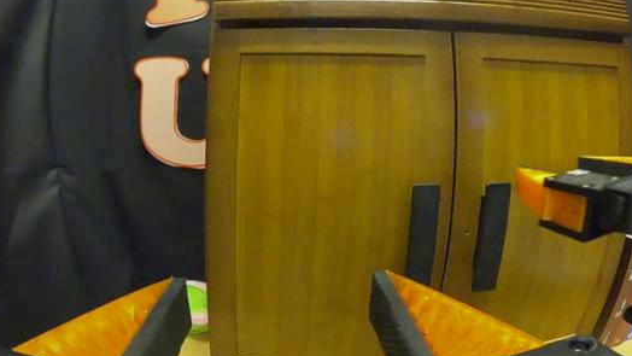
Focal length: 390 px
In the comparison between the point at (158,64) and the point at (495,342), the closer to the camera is the point at (495,342).
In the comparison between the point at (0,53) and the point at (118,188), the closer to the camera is the point at (0,53).
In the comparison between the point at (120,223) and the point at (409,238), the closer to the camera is the point at (409,238).
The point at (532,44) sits 15.9 in from the camera.
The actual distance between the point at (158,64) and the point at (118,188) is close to 16.6 in.
